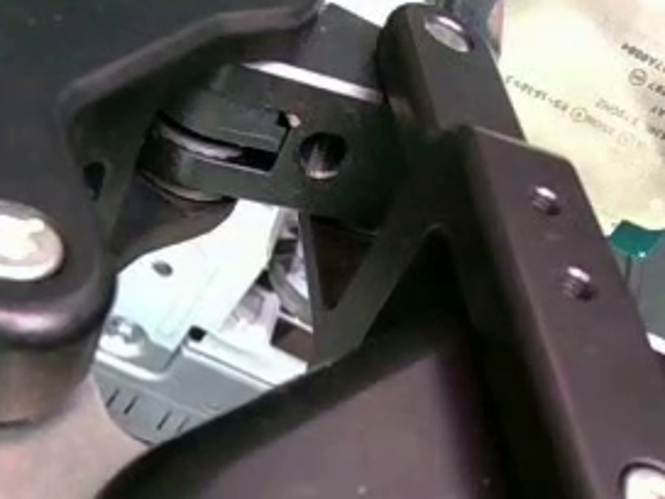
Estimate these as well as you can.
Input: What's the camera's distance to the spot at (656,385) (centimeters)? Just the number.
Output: 7.8
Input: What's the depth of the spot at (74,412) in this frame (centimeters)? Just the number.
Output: 8.3
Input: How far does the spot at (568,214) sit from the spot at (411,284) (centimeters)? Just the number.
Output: 1.9
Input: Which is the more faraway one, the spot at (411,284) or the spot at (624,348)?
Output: spot at (411,284)
